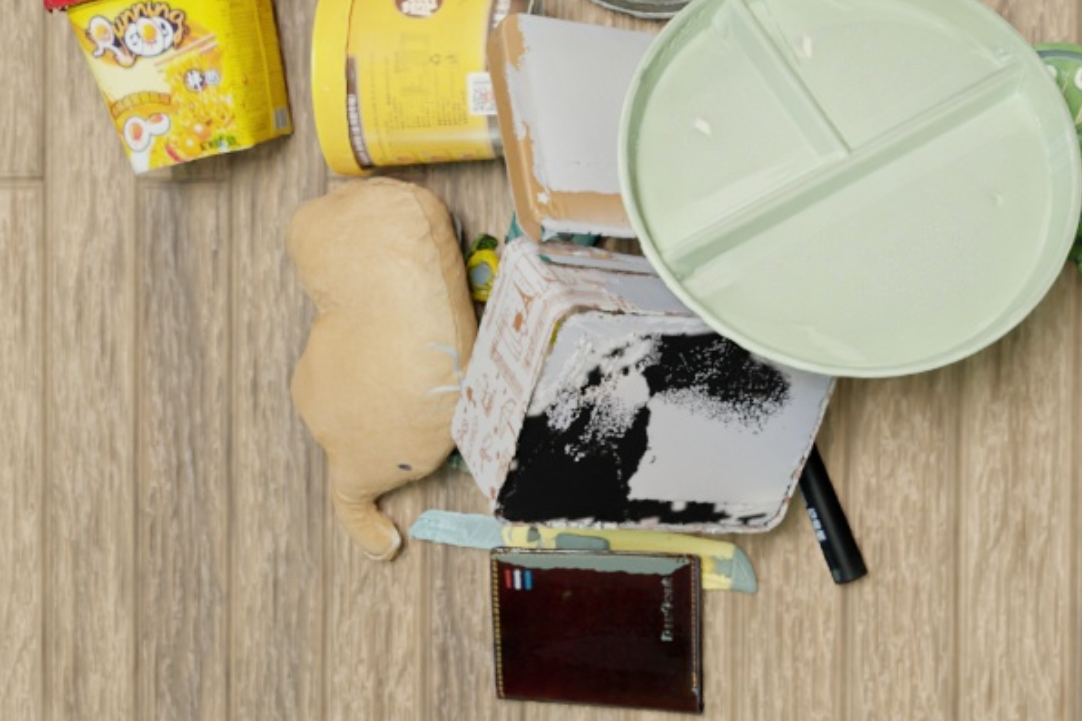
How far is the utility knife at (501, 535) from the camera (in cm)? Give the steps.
Edges: (419, 515), (754, 572)
Real span parallel to the image plane ≈ 19.8 cm
Span in pixels = sqrt((754 - 419)^2 + (572 - 515)^2) = 340 px
Focal length ≈ 1670 px
Distance = focal length * real span / span in pixels = 1670 * 19.8 / 340 = 97.3 cm
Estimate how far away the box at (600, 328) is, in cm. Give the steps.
Edges: (642, 31), (642, 528)
Real span parallel to the image plane ≈ 25.7 cm
Span in pixels = 528 - 31 = 497 px
Distance = focal length * real span / span in pixels = 1670 * 25.7 / 497 = 86.4 cm
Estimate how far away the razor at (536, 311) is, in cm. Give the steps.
Edges: (564, 244), (513, 407)
Real span parallel to the image plane ≈ 9.9 cm
Span in pixels = sqrt((564 - 513)^2 + (407 - 244)^2) = 171 px
Distance = focal length * real span / span in pixels = 1670 * 9.9 / 171 = 96.7 cm
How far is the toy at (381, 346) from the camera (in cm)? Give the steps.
Edges: (379, 178), (386, 561)
Real span parallel to the image plane ≈ 21.9 cm
Span in pixels = sqrt((386 - 379)^2 + (561 - 178)^2) = 383 px
Distance = focal length * real span / span in pixels = 1670 * 21.9 / 383 = 95.5 cm
